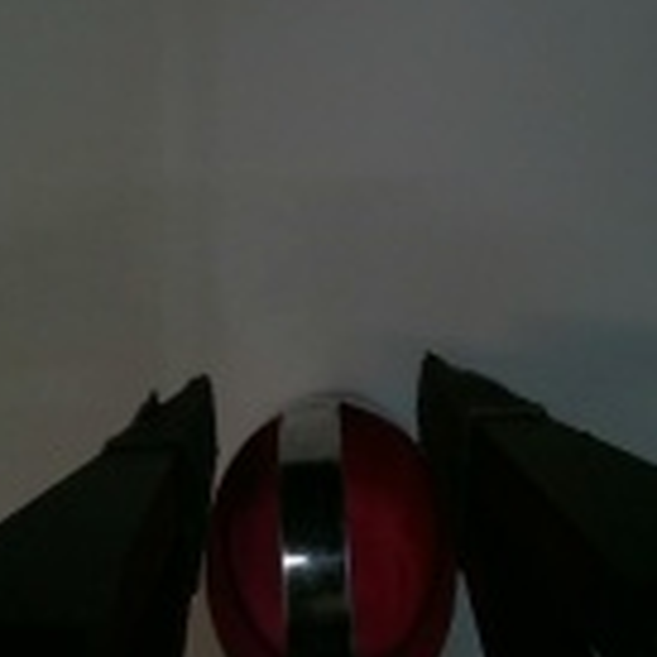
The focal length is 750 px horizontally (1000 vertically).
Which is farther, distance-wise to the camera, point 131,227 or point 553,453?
point 131,227

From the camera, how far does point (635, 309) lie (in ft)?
0.676

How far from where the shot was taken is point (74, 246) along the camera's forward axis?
212 mm

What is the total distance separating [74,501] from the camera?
9.5 cm

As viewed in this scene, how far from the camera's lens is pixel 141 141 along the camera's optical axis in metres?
0.212

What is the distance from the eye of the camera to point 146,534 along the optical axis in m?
0.093

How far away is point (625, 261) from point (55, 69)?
0.165 m

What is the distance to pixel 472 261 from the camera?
0.209 meters

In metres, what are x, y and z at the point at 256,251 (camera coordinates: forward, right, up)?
(0.210, -0.020, 0.016)

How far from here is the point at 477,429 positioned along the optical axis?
0.115m

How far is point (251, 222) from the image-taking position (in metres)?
0.211

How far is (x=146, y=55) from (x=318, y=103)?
51 mm

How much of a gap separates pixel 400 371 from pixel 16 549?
13.8 centimetres

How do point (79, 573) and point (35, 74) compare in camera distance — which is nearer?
point (79, 573)

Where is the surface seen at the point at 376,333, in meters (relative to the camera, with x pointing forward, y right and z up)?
(0.210, 0.013, -0.001)
